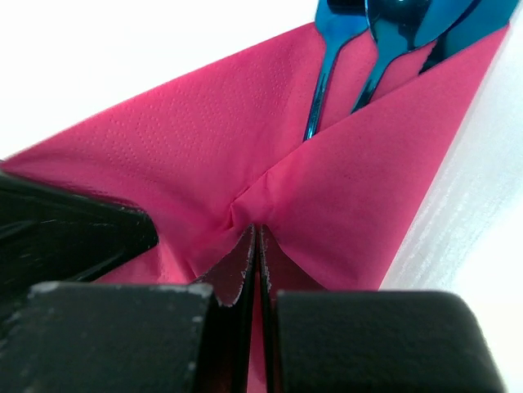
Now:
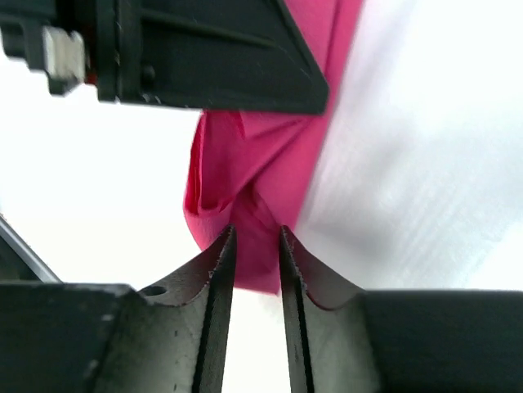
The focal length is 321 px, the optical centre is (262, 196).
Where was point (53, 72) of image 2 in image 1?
moved
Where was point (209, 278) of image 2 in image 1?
on the gripper
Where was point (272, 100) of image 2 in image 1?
moved
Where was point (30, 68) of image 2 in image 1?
moved
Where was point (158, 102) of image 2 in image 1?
moved
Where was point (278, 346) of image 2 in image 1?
out of view
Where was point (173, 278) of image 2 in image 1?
on the gripper
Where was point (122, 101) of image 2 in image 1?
moved
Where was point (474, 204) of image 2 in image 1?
out of view
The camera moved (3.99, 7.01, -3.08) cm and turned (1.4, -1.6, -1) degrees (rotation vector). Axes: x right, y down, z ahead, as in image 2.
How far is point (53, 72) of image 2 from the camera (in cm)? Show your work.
Same point in image 1: it moved, so can't triangulate
Depth ≈ 6.9 cm
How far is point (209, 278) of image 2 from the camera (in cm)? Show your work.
Same point in image 1: it moves with the camera, so can't triangulate
Depth ≈ 8.5 cm
